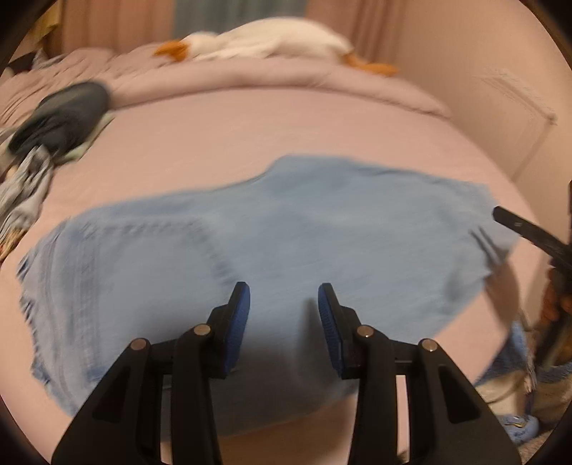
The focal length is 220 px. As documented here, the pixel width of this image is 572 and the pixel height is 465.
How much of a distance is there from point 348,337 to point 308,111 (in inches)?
15.66

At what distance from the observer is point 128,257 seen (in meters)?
0.133

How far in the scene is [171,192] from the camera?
19.1 cm

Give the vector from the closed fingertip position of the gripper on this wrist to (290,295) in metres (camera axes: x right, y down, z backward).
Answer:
(0.002, 0.005, -0.007)

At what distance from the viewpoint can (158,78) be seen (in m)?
0.337

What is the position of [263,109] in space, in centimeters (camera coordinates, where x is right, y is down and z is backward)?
(-4.3, -22.3, -34.8)

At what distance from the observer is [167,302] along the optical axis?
0.120 m

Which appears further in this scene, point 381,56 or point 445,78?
point 381,56

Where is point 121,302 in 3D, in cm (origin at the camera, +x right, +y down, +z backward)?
(-11.2, 4.6, -11.2)

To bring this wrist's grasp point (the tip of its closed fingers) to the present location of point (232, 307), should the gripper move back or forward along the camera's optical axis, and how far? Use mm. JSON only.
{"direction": "back", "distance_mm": 39}

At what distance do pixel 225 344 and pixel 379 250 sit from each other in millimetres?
145

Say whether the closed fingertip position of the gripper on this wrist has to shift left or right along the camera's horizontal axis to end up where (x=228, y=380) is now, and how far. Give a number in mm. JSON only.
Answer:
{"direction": "left", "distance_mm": 33}

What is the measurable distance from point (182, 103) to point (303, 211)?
0.374 m

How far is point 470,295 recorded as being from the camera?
5.97 inches

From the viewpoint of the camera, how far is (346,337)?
73 mm

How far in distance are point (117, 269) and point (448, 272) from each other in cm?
28.3

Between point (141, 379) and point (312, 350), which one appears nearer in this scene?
point (141, 379)

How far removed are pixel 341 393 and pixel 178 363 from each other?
0.097 m

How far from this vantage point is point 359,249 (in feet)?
0.558

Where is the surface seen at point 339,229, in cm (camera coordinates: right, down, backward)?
(4.3, -0.3, -18.0)

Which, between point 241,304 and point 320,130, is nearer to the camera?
point 241,304

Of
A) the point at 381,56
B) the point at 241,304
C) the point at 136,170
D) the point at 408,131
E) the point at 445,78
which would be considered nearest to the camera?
the point at 241,304

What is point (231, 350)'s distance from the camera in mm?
73

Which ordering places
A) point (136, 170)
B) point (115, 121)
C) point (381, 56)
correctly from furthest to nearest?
point (381, 56) → point (115, 121) → point (136, 170)

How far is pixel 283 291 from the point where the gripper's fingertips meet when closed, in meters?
0.009

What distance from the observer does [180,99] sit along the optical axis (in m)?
0.371

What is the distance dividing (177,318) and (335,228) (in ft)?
0.450
